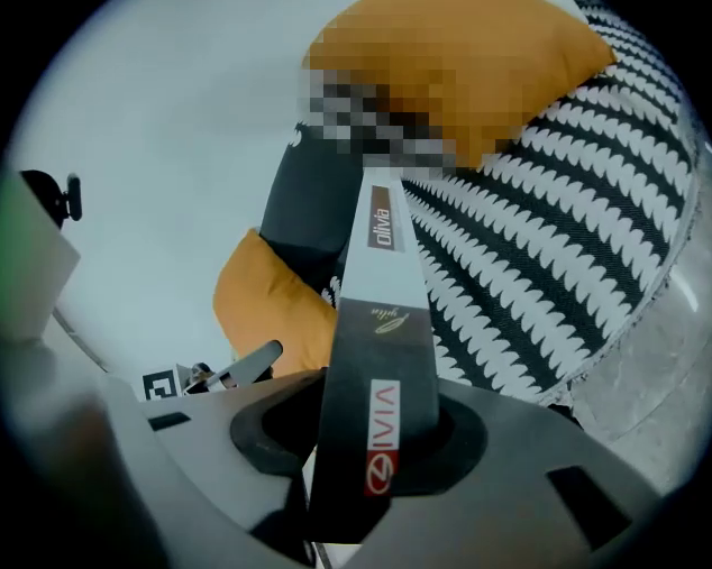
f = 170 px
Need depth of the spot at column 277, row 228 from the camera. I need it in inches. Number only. 20.0
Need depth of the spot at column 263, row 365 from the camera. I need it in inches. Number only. 7.6
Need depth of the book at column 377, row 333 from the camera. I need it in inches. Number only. 2.6
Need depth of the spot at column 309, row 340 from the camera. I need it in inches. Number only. 14.1
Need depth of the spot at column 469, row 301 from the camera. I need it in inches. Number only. 7.5
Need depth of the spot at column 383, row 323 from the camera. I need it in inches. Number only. 2.7
